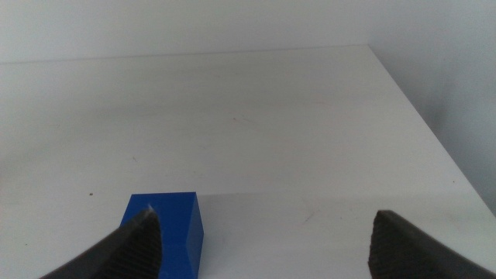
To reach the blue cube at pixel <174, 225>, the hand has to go left.
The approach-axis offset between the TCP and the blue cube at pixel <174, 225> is 0.117 m.
